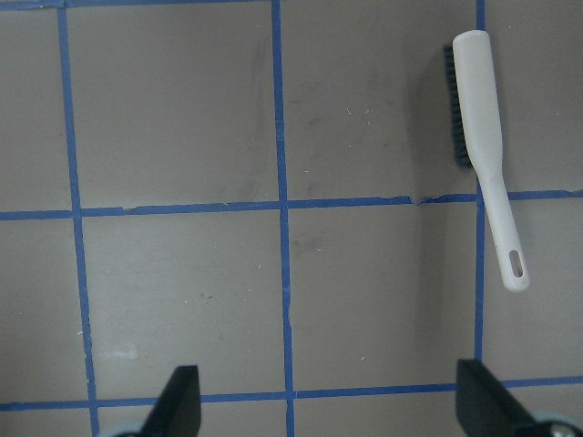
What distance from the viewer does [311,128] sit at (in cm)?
49.5

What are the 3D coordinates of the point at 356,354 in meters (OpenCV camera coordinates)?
(0.080, 0.168, 0.529)

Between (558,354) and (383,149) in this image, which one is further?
(558,354)

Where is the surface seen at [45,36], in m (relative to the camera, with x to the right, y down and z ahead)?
(-0.280, -0.207, 0.475)

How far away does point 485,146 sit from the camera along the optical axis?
449mm

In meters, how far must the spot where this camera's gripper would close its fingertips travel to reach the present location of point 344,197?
0.36

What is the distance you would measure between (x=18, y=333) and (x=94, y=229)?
16.2 centimetres

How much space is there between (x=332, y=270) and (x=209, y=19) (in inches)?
12.80

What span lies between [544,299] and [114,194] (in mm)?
541

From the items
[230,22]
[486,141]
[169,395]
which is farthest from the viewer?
[230,22]

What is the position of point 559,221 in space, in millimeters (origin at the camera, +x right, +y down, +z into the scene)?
(327, 2, 516)

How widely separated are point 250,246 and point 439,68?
0.30m

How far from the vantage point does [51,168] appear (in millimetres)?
492

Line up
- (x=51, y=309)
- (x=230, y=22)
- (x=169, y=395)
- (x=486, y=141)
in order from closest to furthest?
(x=169, y=395) < (x=486, y=141) < (x=230, y=22) < (x=51, y=309)

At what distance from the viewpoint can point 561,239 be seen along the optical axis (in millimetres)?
519

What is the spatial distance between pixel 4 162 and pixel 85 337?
0.23m

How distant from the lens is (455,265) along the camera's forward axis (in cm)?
51.9

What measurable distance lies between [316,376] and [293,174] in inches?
10.00

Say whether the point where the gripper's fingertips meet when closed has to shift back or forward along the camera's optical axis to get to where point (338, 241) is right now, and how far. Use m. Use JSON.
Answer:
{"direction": "forward", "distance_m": 0.351}

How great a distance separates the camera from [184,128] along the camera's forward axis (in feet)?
1.61

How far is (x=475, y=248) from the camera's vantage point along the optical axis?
20.35 inches

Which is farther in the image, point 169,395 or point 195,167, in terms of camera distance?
point 195,167

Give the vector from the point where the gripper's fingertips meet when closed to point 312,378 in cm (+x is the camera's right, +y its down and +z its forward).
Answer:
(1.3, 14.1, 37.0)

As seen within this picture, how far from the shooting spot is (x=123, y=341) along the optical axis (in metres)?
0.52

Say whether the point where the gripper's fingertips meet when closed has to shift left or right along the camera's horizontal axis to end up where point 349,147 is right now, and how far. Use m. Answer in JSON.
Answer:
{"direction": "right", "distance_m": 0.055}

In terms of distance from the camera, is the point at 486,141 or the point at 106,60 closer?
the point at 486,141

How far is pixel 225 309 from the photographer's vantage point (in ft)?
1.70
